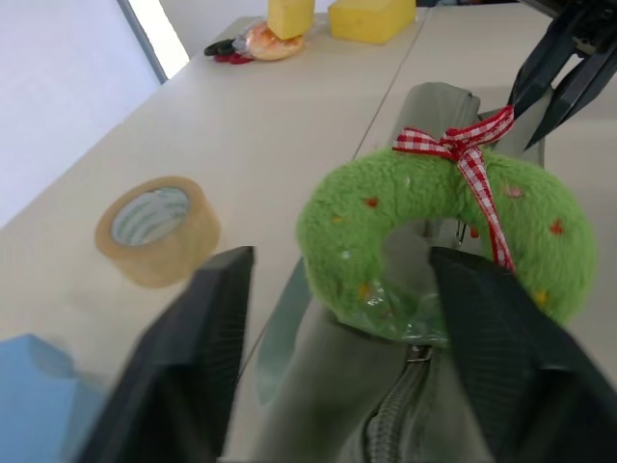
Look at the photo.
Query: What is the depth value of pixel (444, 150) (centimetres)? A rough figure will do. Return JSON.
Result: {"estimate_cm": 11}
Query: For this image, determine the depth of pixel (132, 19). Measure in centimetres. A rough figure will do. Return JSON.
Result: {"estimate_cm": 76}
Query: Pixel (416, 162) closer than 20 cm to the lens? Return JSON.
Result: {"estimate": true}
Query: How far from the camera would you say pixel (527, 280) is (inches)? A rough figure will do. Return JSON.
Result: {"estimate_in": 4}
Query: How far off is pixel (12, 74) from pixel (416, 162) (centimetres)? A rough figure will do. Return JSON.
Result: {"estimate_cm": 73}
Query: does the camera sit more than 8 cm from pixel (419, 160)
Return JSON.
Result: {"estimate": true}
